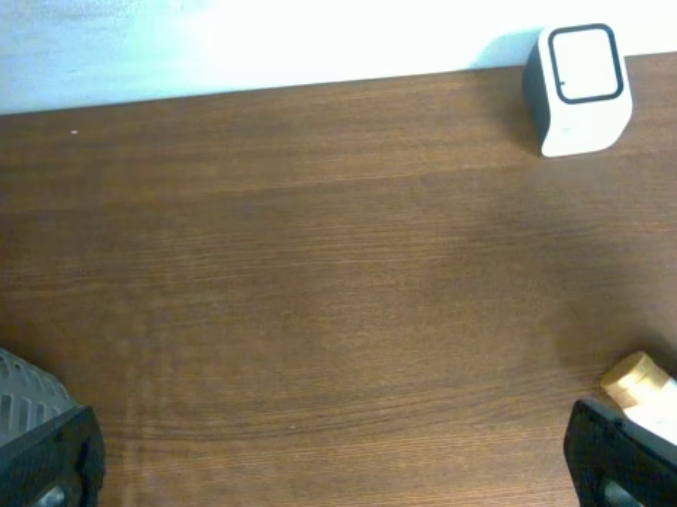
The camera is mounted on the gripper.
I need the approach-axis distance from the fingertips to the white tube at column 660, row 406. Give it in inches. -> Roughly 10 in.
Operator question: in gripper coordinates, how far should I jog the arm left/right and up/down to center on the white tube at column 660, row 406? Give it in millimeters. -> It's 283 mm to the right and 221 mm down in the gripper's frame.
